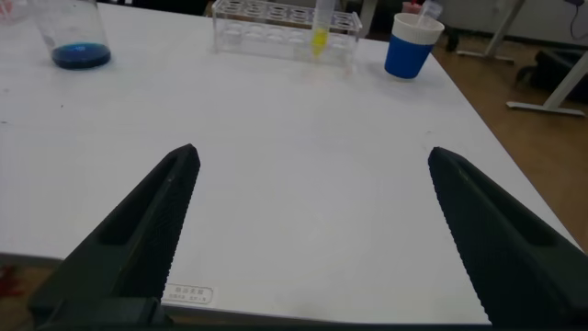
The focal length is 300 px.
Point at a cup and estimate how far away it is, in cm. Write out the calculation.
Location: (417, 30)
Opposite edges: (390, 42), (430, 50)
Size in the image = sqrt((430 - 390)^2 + (50 - 42)^2) = 41 px
Actual size ≈ 6.4 cm
Depth = focal length * actual size / size in the image = 300 * 6.4 / 41 = 46.8 cm
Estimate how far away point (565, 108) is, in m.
2.189
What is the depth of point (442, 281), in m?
0.249
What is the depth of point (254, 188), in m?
0.300
